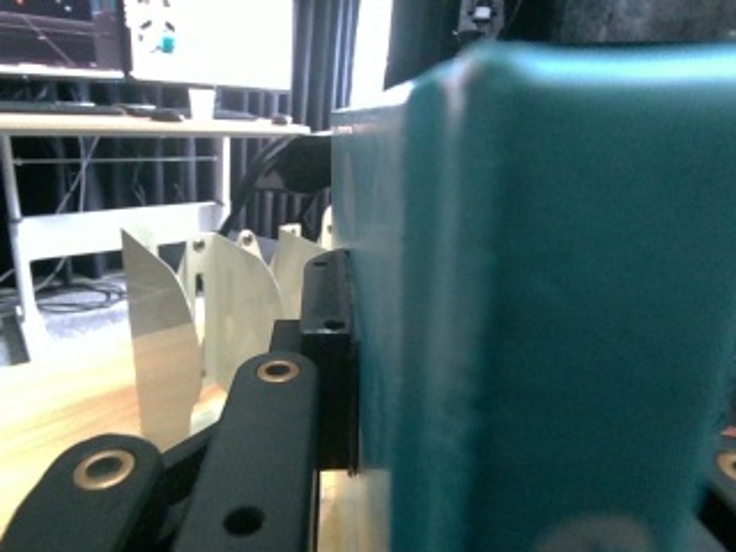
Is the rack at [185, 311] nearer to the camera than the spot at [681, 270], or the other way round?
Measured from the camera, the closer of the spot at [681, 270] and the rack at [185, 311] is the spot at [681, 270].
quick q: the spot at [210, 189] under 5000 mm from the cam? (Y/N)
Y
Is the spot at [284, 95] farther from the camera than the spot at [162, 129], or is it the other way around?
Between the spot at [284, 95] and the spot at [162, 129], the more distant from the lens is the spot at [284, 95].
